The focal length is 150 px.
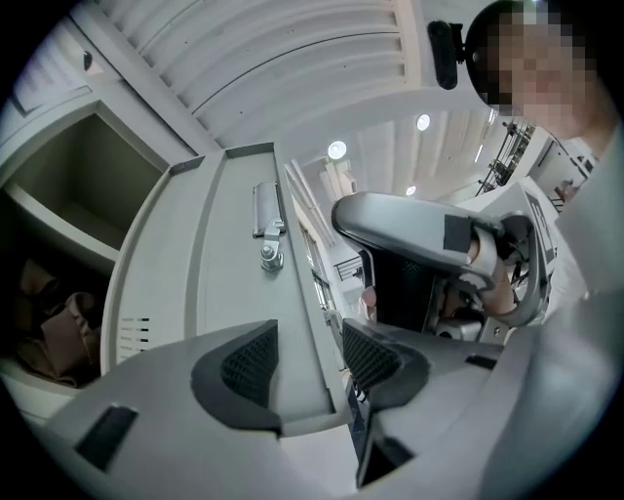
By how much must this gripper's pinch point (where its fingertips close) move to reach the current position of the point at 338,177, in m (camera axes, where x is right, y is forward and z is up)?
(0.753, 3.887, 2.149)

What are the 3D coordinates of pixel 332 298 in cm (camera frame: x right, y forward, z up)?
(70.5, 493.0, -169.8)

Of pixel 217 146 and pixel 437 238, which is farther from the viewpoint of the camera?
pixel 217 146

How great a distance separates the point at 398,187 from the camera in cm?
426.6

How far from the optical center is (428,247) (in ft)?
0.191

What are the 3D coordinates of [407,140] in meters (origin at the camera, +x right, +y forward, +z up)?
(2.361, 2.810, 2.734)

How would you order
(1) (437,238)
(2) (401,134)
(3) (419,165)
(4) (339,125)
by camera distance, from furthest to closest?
1. (3) (419,165)
2. (2) (401,134)
3. (4) (339,125)
4. (1) (437,238)

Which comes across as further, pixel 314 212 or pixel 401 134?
pixel 314 212

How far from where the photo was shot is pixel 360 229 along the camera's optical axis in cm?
7.4

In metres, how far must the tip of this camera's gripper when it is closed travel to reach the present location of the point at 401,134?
4.358

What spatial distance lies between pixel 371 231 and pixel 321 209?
200.43 inches

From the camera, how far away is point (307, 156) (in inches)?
129.54

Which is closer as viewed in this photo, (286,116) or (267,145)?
(267,145)

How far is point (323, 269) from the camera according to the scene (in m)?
5.458

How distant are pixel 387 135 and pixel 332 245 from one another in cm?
439.9

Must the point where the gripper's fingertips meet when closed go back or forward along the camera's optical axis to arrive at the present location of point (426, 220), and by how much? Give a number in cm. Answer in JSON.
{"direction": "back", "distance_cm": 5.0}

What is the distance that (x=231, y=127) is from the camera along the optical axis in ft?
2.925

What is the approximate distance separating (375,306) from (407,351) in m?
0.059

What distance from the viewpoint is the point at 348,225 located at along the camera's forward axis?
7.6cm

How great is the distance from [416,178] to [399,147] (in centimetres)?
148.4

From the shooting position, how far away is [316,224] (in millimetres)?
5374

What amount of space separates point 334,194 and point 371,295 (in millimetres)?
4818

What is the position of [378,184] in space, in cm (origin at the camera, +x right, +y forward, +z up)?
(204.3, 411.4, 201.7)

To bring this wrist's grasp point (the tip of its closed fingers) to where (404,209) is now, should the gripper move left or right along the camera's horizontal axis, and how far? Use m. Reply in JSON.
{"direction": "right", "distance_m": 0.037}

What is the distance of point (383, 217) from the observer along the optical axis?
6.8 centimetres

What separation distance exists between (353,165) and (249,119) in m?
3.318

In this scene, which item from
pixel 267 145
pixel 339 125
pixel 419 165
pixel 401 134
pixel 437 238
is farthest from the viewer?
pixel 419 165
